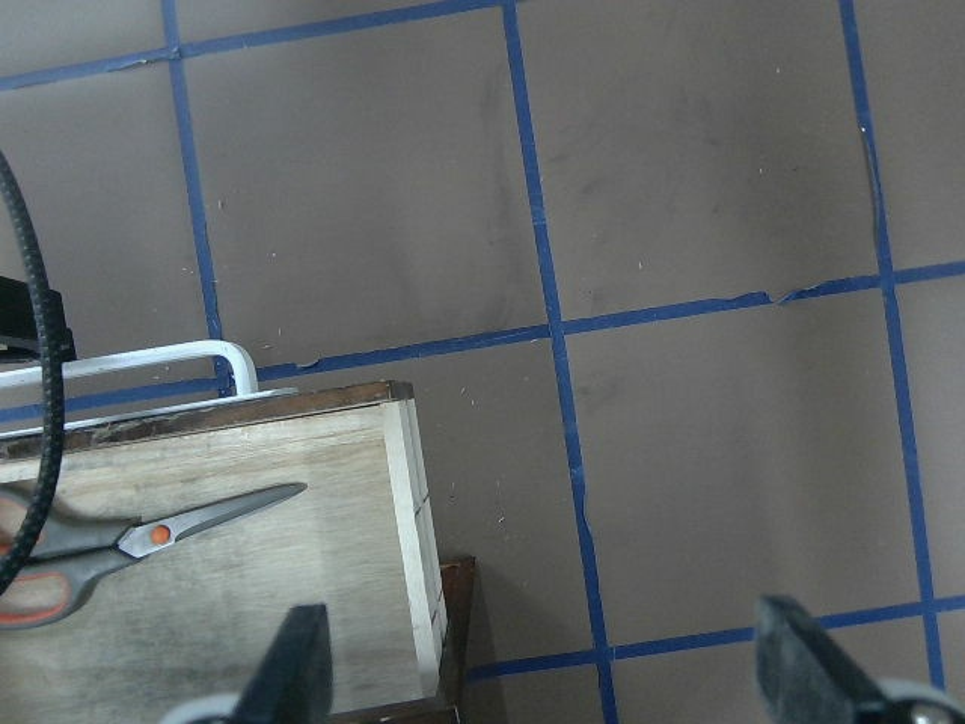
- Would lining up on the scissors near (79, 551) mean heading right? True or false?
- false
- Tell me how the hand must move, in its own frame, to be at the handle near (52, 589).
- left: 25.3 centimetres, down: 8.9 centimetres, forward: 21.3 centimetres
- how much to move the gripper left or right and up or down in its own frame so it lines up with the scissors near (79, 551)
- left: 23.4 centimetres, down: 6.6 centimetres
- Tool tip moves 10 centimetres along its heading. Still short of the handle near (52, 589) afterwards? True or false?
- true
